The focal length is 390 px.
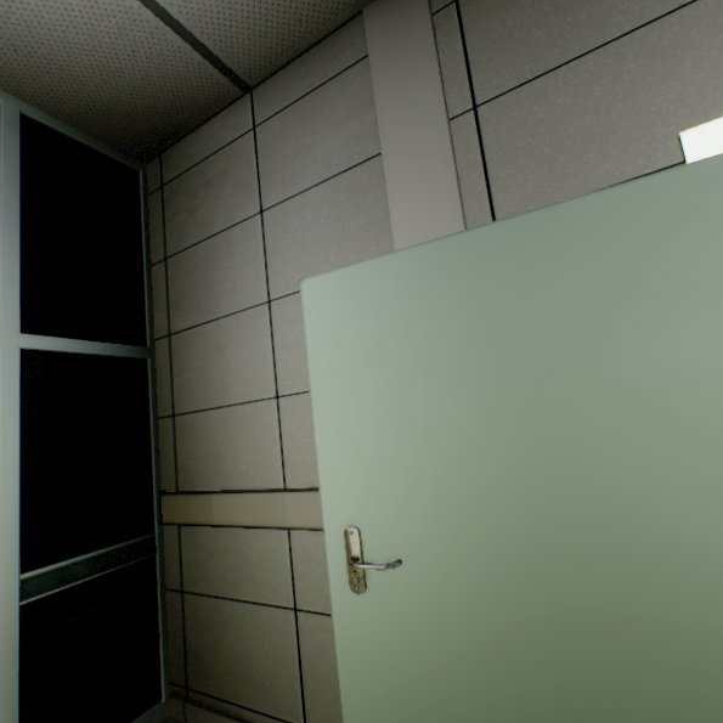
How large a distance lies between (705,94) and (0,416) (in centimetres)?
290

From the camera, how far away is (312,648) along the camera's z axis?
67.0 inches

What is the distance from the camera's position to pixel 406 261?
1.41 m

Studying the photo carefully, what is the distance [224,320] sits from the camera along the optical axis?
2.15m

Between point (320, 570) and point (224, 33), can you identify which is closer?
point (320, 570)

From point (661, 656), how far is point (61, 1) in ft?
10.1

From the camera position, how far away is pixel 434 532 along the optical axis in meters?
1.28

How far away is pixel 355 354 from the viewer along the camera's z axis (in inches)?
57.5

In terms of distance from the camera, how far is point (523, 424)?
1192mm

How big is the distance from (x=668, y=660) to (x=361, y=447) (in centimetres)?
102

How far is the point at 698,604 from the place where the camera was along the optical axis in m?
0.98

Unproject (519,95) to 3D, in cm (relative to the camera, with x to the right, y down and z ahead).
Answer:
(58, -98, 144)

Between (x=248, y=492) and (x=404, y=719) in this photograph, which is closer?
(x=404, y=719)

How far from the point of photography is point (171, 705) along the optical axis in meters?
2.11

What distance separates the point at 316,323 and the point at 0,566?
1697 mm

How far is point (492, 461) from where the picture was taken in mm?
1220

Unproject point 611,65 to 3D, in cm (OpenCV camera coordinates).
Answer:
(83, -98, 129)

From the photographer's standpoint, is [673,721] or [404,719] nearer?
[673,721]

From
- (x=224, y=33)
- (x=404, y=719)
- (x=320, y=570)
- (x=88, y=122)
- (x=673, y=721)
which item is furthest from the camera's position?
(x=88, y=122)

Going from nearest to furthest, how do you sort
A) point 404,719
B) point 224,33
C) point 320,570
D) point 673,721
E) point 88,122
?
1. point 673,721
2. point 404,719
3. point 320,570
4. point 224,33
5. point 88,122

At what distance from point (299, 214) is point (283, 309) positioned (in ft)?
1.54

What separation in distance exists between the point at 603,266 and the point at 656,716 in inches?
48.1

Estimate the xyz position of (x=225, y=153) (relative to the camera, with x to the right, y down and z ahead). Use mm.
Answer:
(-771, -1177, 2242)
